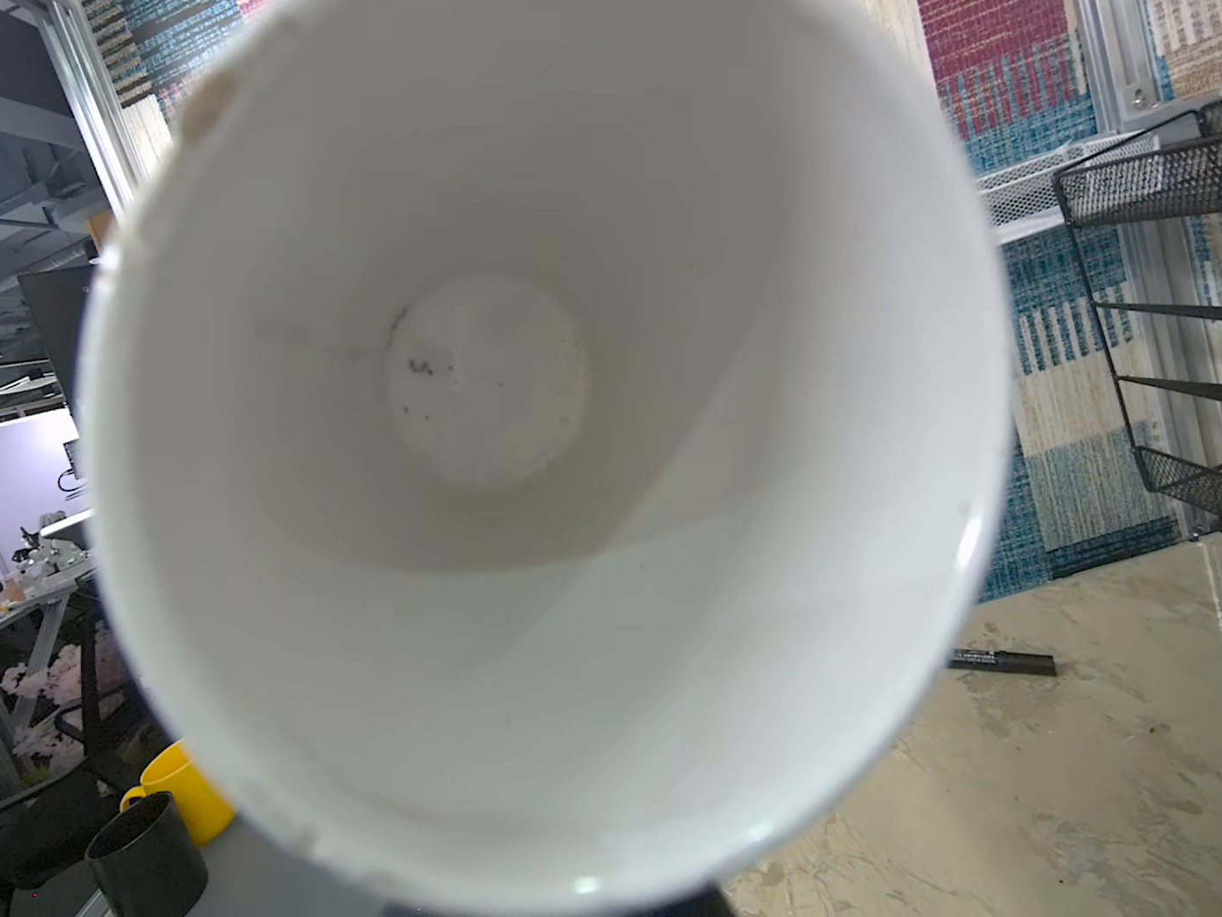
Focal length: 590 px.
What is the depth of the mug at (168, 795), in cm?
67.6
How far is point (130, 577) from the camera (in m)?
0.047
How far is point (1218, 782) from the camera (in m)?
0.389
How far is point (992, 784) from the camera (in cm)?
44.2
